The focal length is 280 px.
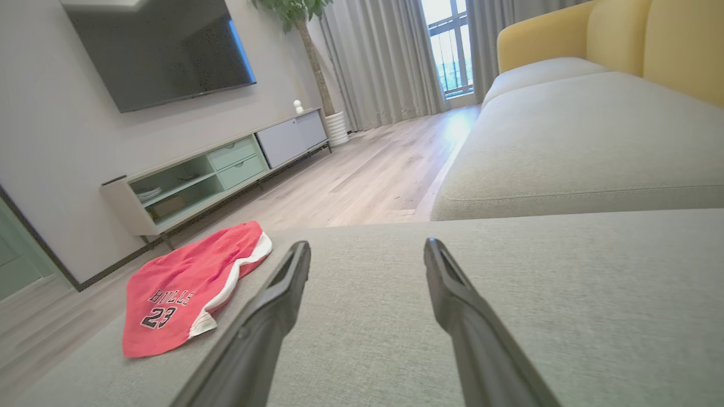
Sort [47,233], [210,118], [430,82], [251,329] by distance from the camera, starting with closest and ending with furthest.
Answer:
1. [251,329]
2. [47,233]
3. [210,118]
4. [430,82]

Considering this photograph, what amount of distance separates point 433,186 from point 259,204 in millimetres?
1346

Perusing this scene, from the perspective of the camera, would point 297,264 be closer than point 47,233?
Yes

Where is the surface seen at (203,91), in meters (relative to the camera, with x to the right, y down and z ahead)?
(-1.261, -0.893, 2.293)

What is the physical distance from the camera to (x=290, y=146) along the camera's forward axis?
8.705ft

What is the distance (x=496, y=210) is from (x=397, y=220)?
2.543 ft

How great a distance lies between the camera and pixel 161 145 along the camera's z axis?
2.058 meters

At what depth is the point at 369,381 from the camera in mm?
189

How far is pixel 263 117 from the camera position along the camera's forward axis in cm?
285.0

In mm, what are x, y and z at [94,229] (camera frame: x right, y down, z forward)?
(-1659, 160, 1688)

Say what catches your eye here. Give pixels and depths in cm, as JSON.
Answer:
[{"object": "garment", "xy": [180, 289], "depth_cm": 38.2}]

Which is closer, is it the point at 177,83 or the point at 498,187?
the point at 498,187

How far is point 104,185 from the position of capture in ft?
5.639

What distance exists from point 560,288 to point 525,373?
204mm

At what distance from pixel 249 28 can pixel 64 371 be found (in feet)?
10.431

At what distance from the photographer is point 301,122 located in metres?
2.796

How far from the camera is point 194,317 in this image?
321mm

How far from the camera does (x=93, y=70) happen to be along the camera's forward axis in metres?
1.756
